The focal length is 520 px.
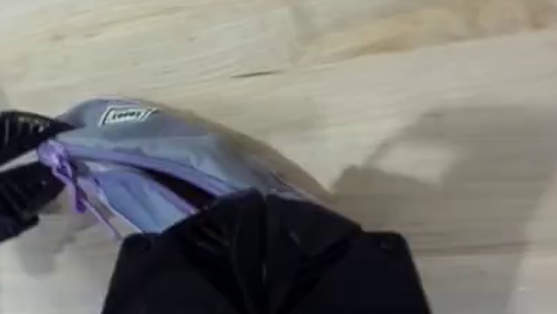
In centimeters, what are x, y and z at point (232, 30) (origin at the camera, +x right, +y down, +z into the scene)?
(-3.4, -9.4, 38.4)

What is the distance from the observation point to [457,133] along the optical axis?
0.340m

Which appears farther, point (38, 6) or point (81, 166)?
point (38, 6)

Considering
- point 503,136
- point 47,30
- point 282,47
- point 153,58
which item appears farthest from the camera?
point 47,30

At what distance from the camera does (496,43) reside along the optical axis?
337 mm

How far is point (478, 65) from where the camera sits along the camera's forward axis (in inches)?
13.34

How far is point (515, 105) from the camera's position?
0.332 metres

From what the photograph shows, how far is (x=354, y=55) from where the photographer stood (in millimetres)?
360

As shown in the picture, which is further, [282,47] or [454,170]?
[282,47]

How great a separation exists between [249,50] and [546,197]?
0.220 meters

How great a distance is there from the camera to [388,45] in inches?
13.95

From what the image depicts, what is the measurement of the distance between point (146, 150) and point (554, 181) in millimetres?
250

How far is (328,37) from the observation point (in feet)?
1.198

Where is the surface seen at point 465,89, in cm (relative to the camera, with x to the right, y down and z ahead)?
(12.1, -4.3, 34.0)

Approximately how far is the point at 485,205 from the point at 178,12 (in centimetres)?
26.0

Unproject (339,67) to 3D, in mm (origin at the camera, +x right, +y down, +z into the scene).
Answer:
(42, -62, 362)

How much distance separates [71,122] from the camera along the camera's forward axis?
347 millimetres

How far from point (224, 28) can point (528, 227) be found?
24.7cm

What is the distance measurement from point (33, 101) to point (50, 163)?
0.455ft

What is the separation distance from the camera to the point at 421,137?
1.133 feet

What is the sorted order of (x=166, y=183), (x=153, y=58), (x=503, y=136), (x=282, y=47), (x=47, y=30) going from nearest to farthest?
(x=166, y=183) → (x=503, y=136) → (x=282, y=47) → (x=153, y=58) → (x=47, y=30)

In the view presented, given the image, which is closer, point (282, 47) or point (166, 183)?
point (166, 183)

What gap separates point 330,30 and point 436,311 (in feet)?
0.663
